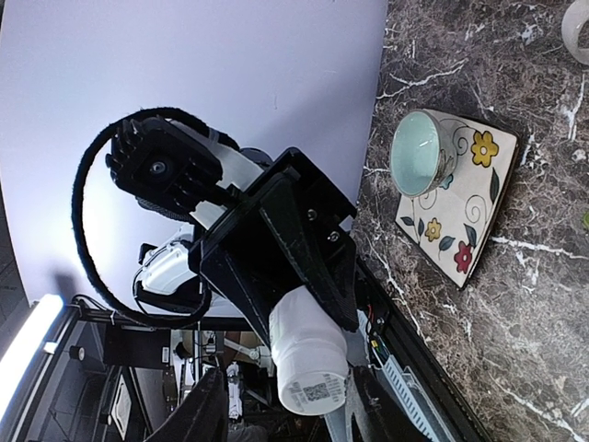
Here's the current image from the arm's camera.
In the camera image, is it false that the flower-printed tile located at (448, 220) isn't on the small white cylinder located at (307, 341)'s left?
no

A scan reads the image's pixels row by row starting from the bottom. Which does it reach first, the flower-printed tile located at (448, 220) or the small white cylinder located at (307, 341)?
the small white cylinder

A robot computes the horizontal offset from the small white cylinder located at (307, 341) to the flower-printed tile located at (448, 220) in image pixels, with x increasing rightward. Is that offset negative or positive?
positive

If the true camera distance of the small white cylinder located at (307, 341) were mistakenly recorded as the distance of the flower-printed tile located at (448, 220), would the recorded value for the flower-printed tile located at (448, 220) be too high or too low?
too low

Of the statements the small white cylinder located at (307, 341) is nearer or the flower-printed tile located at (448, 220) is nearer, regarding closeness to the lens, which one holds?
the small white cylinder is nearer

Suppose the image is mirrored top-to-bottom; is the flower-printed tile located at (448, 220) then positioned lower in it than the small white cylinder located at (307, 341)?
yes

